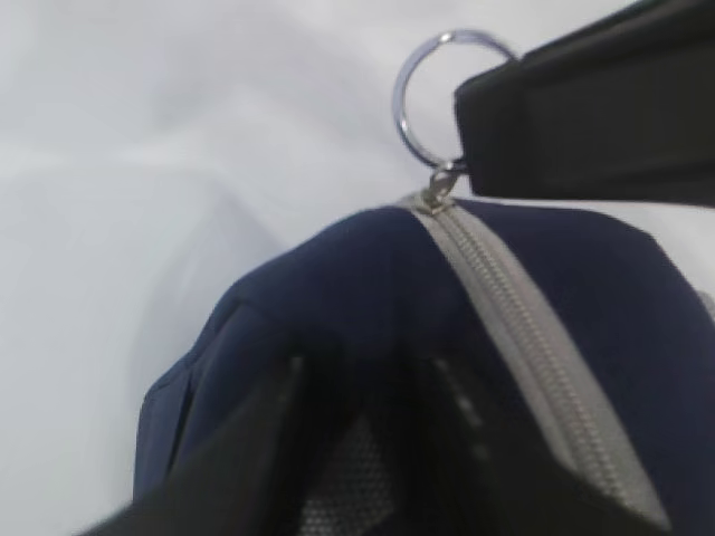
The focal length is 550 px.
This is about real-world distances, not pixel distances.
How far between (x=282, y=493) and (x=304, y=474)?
0.023 m

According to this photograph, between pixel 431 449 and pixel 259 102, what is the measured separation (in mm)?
284

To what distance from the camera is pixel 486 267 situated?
11.5 cm

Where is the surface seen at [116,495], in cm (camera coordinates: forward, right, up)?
(25.4, -11.0, -11.2)

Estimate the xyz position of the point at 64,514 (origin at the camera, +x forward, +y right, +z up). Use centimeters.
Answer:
(24.6, -13.0, -11.8)

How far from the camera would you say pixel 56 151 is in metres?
0.301

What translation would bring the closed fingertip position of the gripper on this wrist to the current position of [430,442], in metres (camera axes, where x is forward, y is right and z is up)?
(-0.018, 0.011, 0.000)

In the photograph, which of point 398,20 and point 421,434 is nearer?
point 421,434

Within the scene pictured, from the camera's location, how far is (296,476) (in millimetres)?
92

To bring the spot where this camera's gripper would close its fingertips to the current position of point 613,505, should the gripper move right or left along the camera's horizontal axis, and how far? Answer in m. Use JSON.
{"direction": "right", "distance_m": 0.028}

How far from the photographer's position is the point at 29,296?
0.897ft

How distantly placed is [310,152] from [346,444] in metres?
0.261

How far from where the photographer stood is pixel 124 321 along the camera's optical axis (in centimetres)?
28.0

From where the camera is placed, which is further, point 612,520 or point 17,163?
point 17,163

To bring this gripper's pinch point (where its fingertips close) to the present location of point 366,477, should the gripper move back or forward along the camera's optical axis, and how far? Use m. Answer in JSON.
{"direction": "back", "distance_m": 0.023}

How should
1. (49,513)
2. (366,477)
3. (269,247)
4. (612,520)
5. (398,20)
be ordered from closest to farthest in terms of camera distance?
1. (612,520)
2. (366,477)
3. (49,513)
4. (269,247)
5. (398,20)

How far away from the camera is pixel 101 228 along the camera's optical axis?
0.292 meters

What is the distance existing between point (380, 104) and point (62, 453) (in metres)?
0.268

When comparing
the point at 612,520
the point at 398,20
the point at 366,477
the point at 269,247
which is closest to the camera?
the point at 612,520

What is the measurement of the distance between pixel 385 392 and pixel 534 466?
0.034m

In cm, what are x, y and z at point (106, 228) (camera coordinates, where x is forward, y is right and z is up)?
(29.3, -13.3, 1.1)

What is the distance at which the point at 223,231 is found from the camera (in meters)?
0.308

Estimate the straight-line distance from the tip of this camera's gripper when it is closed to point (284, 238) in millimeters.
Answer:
204

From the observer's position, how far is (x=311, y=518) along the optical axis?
9.6 centimetres

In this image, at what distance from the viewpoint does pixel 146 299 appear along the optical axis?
0.286m

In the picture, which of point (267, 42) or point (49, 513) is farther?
point (267, 42)

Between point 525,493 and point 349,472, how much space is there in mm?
37
